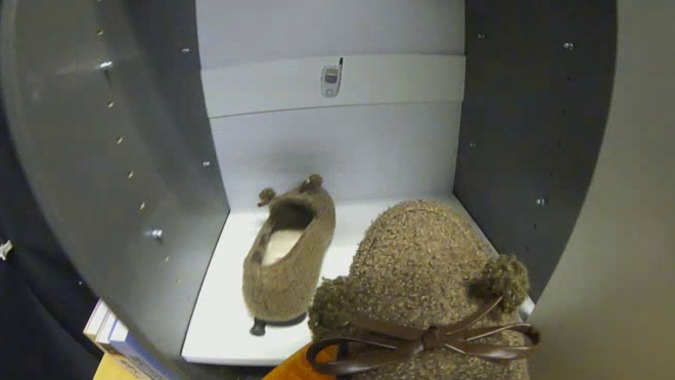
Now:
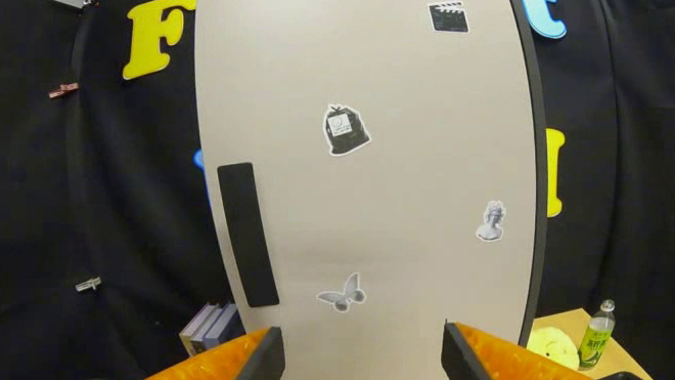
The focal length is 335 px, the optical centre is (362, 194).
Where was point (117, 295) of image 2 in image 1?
[30, 262]
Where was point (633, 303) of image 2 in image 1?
hidden
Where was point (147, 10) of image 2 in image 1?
out of view
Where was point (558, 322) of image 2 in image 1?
hidden
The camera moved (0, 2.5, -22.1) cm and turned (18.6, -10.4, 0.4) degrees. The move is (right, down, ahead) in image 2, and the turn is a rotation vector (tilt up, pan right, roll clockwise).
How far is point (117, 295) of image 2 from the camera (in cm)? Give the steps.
Match in image 1: (30, 262)
Lens distortion: too large to triangulate
Estimated depth ~ 78.0 cm
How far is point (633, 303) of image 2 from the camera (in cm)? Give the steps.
Match in image 1: hidden, so can't triangulate
Estimated depth ~ 82.7 cm
